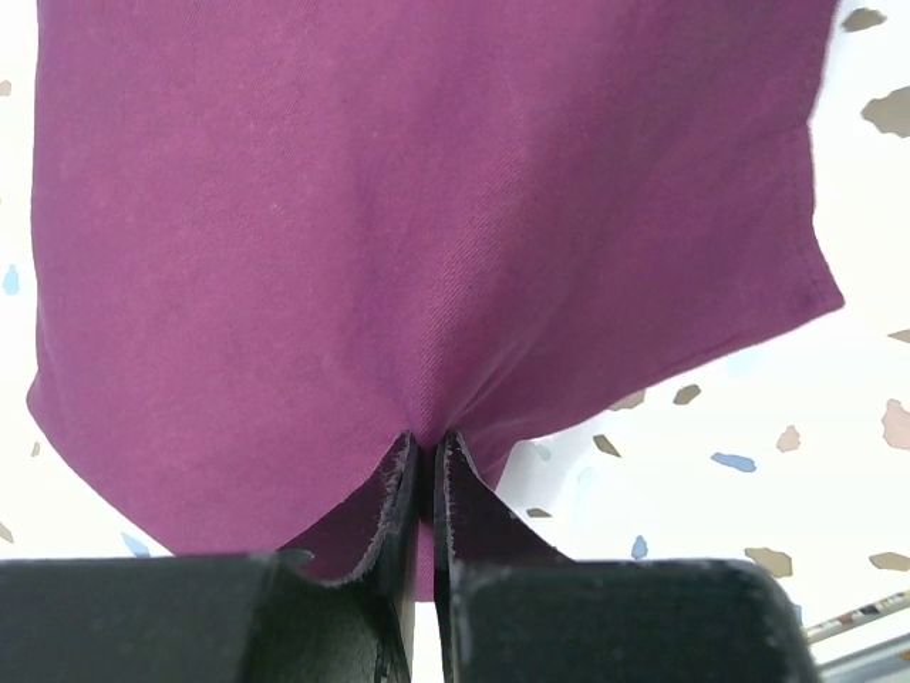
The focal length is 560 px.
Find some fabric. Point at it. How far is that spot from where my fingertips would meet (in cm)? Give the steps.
Where the fingertips would meet: at (433, 437), depth ~ 14.8 cm
Fabric: at (333, 226), depth ~ 15.8 cm
Ahead = object depth - fingertip depth = 15.8 - 14.8 = 1.0 cm
Right of the fingertips ~ -2.9 cm
Down from the fingertips ~ -5.8 cm
Total distance = sqrt(ahead**2 + right**2 + down**2) = sqrt(1.0**2 + (-2.9)**2 + (-5.8)**2) = 6.6 cm
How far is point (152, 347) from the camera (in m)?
0.179
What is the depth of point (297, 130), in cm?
15.6
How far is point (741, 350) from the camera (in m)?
0.192
